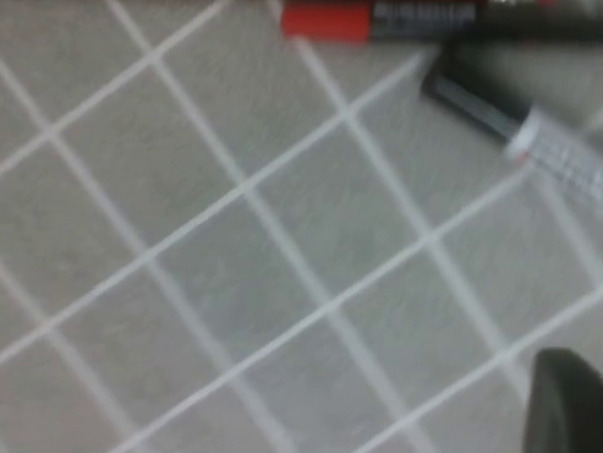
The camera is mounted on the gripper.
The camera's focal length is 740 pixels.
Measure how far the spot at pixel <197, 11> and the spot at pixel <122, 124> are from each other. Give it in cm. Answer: 4.2 cm
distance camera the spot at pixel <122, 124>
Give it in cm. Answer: 23.7 cm
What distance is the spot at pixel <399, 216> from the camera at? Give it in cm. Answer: 24.2 cm
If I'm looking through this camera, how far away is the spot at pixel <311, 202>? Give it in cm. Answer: 24.1 cm
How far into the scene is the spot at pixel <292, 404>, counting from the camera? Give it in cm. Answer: 25.1 cm
